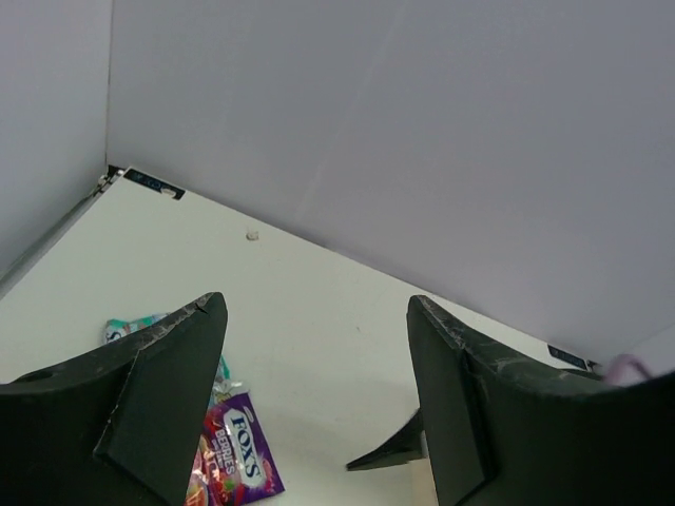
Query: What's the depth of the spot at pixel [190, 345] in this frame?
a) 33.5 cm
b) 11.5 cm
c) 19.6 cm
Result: b
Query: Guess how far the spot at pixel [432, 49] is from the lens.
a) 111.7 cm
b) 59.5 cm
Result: b
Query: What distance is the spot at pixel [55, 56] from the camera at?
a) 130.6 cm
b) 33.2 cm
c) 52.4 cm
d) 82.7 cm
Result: c
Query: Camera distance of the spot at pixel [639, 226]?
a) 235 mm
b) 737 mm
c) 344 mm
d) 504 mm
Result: b
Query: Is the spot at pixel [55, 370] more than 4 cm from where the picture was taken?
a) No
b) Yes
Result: b
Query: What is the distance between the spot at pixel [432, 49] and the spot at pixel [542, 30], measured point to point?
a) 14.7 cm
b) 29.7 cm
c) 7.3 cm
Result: a
